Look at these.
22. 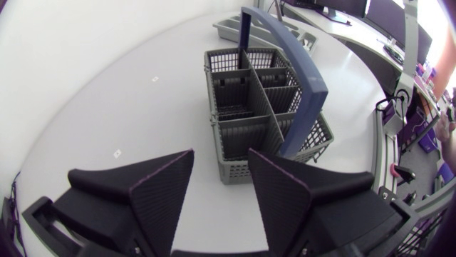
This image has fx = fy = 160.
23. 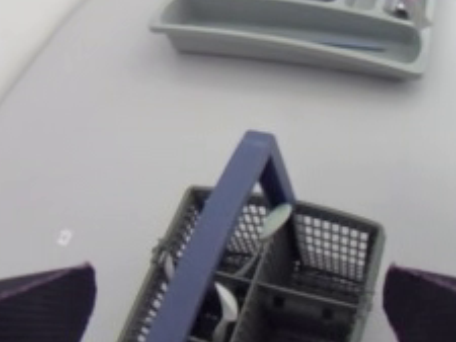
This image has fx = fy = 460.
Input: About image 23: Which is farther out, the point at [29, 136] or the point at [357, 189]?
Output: point at [29, 136]
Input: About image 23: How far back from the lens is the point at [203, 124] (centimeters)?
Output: 54.3
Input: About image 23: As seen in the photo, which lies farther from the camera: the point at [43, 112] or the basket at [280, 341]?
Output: point at [43, 112]
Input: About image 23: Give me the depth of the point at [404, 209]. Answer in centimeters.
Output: 42.5
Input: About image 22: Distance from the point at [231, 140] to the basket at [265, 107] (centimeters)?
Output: 6.7
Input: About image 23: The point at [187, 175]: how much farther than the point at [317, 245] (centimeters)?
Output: 14.6
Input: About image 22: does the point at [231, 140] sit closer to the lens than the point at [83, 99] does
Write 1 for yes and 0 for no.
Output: 1
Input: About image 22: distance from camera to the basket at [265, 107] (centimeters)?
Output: 22.3
